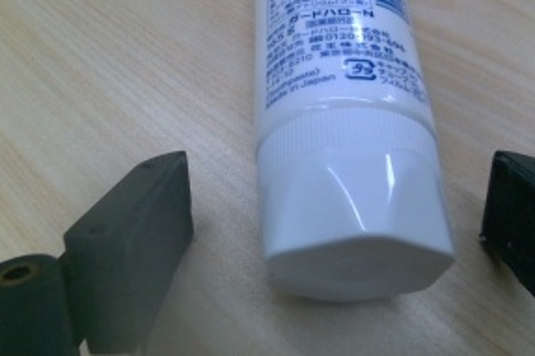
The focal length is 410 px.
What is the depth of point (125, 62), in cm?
13.2
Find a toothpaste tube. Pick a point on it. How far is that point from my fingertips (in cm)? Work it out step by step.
Where the fingertips would meet: pixel (333, 176), depth: about 11.2 cm
Toothpaste tube: pixel (336, 51), depth: about 8.5 cm
Forward = object depth - fingertip depth = 8.5 - 11.2 = -2.7 cm
Right of the fingertips: about -0.1 cm
Down from the fingertips: about -2.8 cm
Distance = sqrt(forward^2 + right^2 + down^2) = sqrt((-2.7)^2 + (-0.1)^2 + (-2.8)^2) = 3.9 cm
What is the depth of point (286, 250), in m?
0.067
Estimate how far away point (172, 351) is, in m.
0.092
